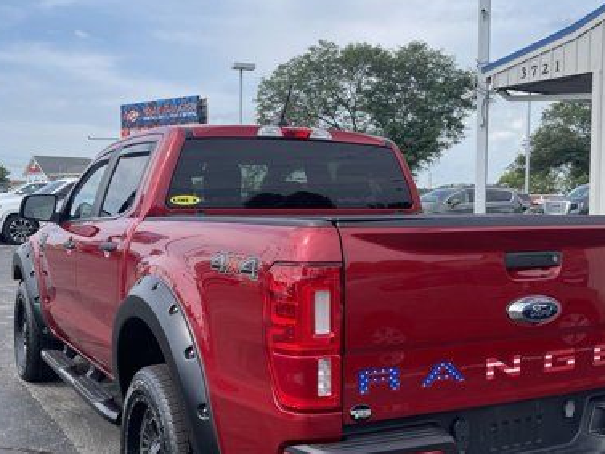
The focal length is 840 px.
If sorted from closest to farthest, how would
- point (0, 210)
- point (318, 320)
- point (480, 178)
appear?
1. point (318, 320)
2. point (480, 178)
3. point (0, 210)

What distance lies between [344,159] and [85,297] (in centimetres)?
170

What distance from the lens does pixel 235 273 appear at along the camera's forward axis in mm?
2943

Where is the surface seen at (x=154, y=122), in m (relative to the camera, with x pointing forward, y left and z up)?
(46.67, 8.17, 5.77)

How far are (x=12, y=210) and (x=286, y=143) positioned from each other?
18.4 metres

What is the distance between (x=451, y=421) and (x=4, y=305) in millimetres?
8995

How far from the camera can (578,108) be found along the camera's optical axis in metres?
65.0

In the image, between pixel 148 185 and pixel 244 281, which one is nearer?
pixel 244 281

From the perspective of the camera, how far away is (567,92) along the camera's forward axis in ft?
46.2

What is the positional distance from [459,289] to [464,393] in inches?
14.9

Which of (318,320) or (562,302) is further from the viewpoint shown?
(562,302)

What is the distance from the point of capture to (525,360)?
3094 mm

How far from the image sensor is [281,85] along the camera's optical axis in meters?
47.1

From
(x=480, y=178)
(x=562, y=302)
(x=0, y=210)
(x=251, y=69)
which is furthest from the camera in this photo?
(x=251, y=69)

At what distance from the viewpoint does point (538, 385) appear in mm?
3135

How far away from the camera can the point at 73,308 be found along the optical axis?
17.1 ft

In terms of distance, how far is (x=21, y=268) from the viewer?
659 centimetres

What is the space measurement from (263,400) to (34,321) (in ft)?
12.7

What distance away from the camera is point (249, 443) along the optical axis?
115 inches

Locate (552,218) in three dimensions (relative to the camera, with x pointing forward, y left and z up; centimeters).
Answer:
(320, -96, 3)

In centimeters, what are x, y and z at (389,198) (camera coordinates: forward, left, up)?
(504, -52, 17)

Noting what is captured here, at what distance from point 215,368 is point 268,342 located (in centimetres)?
39
